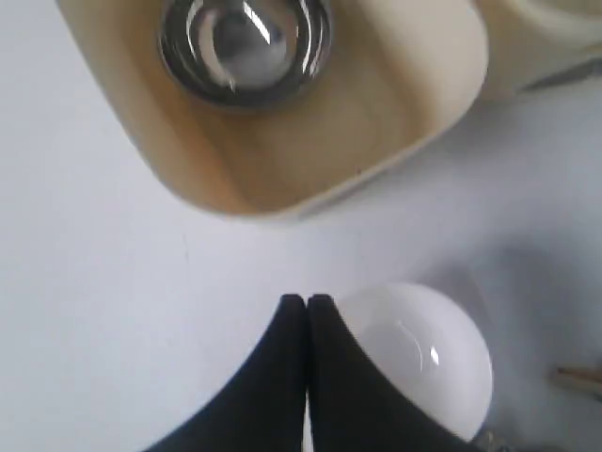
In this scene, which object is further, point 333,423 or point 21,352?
point 21,352

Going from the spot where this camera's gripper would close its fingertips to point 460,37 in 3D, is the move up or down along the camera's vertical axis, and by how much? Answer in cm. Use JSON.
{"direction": "up", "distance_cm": 11.9}

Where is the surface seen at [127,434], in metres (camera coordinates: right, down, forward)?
(-0.122, 0.163, 0.333)

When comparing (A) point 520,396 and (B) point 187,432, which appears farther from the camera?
(A) point 520,396

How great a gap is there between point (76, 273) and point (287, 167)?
0.592 ft

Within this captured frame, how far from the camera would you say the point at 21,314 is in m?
0.353

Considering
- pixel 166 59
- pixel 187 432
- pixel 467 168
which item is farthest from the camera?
pixel 467 168

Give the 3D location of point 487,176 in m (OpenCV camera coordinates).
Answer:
(0.145, -0.022, 0.358)

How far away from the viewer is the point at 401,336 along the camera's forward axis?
1.111 feet

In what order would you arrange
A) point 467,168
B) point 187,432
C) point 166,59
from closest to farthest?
point 187,432 < point 166,59 < point 467,168

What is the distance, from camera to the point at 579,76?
33.9cm

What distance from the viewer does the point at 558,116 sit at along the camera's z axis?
364 mm

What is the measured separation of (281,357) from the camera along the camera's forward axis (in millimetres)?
85

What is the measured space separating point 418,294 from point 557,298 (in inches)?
3.90

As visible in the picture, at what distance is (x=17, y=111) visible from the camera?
385 millimetres

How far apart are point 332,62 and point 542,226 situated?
0.204m

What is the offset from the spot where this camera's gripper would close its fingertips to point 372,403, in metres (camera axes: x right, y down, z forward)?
(0.009, -0.002, -0.049)

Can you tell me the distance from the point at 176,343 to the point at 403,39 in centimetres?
26.9

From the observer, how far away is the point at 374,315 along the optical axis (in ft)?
1.122

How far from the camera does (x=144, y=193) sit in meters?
0.366

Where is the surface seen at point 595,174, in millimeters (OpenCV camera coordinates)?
(225, -23, 355)

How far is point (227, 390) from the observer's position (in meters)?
0.076

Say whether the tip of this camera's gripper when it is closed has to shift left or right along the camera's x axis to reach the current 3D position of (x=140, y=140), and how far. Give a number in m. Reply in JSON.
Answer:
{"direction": "left", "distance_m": 0.074}

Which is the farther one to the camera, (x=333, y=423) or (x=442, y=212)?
(x=442, y=212)

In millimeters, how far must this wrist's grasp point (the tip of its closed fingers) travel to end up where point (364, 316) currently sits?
233

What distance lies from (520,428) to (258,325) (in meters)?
0.196

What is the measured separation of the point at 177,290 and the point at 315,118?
17.1 cm
